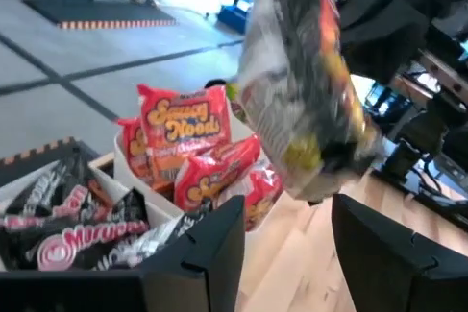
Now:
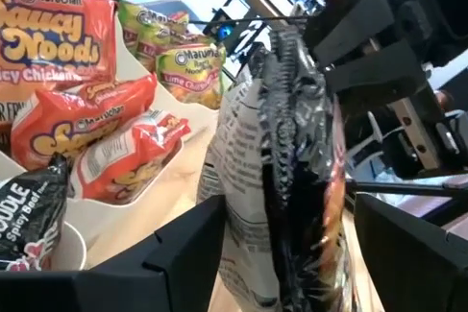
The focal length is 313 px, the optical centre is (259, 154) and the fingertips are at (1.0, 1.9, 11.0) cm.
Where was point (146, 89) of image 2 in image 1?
[254, 145]
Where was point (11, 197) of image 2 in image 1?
[184, 225]
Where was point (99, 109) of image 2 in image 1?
[224, 164]
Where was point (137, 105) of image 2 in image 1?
[249, 157]
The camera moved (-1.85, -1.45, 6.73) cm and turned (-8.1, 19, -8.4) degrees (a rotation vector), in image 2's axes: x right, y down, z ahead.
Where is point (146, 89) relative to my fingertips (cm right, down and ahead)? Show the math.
Match in image 1: (254, 145)
Lens distortion: small
Corrected for the turn = (254, 145) rotated by (8.1, -19, 8.4) degrees = (150, 89)
Parallax in x = 150 - 146 = 4 px, too small to triangulate
Depth: about 30.9 cm
Right of the camera: about -11.3 cm
Down from the camera: about -6.5 cm
From the fingertips = (right, down, depth) - fingertips = (-11.3, -6.5, 30.9) - (1.0, 1.9, 11.0) = (-12.3, -8.4, 19.9) cm
Between the fingers? no
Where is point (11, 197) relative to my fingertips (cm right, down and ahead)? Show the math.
Match in image 1: (184, 225)
Lens distortion: too large to triangulate
Depth: about 16.3 cm
Right of the camera: about -13.2 cm
Down from the camera: about 2.3 cm
From the fingertips = (right, down, depth) - fingertips = (-13.2, 2.3, 16.3) - (1.0, 1.9, 11.0) = (-14.2, 0.4, 5.3) cm
Between the fingers? no
